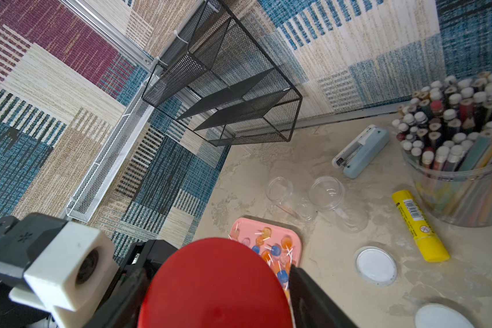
Query: What's the distance between the gripper's fingertips and the stapler?
Options: 0.13 meters | 0.41 meters | 0.23 meters
Result: 0.41 meters
Query: Is the target, the yellow glue stick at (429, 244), left or right of where the fingers are?
Options: left | right
Result: right
Query: how far r the fingers from the pencil jar at (446, 192)
Options: 0.30 meters | 0.46 meters
Result: 0.30 meters
